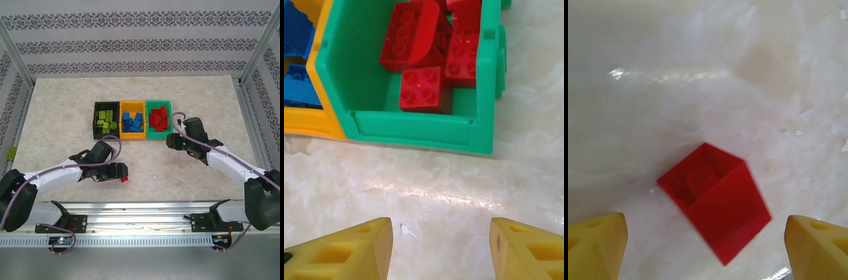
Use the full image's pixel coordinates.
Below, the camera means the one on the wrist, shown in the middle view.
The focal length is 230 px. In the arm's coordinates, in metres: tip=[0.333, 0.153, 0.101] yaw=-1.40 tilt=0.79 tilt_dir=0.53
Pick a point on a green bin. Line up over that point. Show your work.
Green bin: pixel (422, 125)
Where the gripper would land: (479, 218)
Error right in the picture ≈ -0.029 m
Error up in the picture ≈ 0.065 m
Picture right, in the arm's axes = (cos(yaw), sin(yaw)) = (cos(-1.40), sin(-1.40)) = (0.170, -0.985)
Picture up, in the arm's axes = (-sin(yaw), cos(yaw)) = (0.985, 0.170)
Move = error right × picture right + error up × picture up = -0.029 × (0.170, -0.985) + 0.065 × (0.985, 0.170) = (0.059, 0.040) m
New position = tip + move = (0.333, 0.153) + (0.059, 0.040) = (0.392, 0.193) m
Distance to move = √(0.059² + 0.040²) = 0.071 m
Lined up to begin with (within 0.02 m)? 0.071 ≥ 0.02, so no
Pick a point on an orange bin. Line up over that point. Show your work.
Orange bin: pixel (288, 119)
Where the gripper would land: (479, 218)
Error right in the picture ≈ -0.165 m
Error up in the picture ≈ 0.087 m
Picture right, in the arm's axes = (cos(yaw), sin(yaw)) = (cos(-1.40), sin(-1.40)) = (0.170, -0.985)
Picture up, in the arm's axes = (-sin(yaw), cos(yaw)) = (0.985, 0.170)
Move = error right × picture right + error up × picture up = -0.165 × (0.170, -0.985) + 0.087 × (0.985, 0.170) = (0.058, 0.177) m
New position = tip + move = (0.333, 0.153) + (0.058, 0.177) = (0.391, 0.330) m
Distance to move = √(0.058² + 0.177²) = 0.186 m
Lined up to begin with (within 0.02 m)? 0.186 ≥ 0.02, so no
